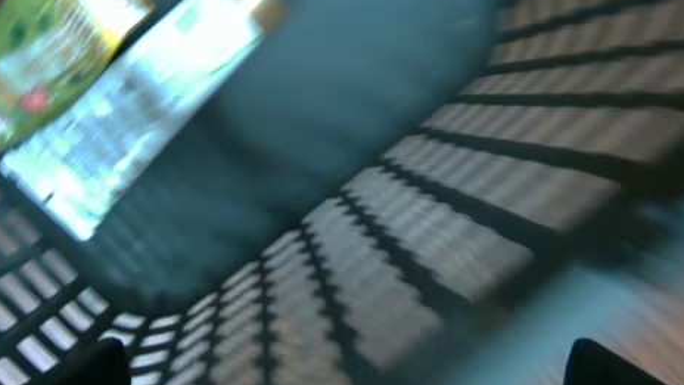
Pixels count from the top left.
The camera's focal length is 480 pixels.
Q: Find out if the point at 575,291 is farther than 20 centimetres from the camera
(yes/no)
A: No.
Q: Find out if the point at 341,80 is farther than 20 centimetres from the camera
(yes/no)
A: Yes.
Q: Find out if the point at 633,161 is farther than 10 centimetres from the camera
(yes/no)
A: Yes.
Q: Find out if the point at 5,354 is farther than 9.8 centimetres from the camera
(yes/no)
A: Yes.
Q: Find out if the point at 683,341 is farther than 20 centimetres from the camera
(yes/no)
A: Yes.
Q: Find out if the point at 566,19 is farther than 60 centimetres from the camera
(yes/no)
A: No.
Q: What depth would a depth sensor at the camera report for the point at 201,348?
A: 26.4 centimetres.
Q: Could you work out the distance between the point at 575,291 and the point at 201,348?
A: 20.1 centimetres.
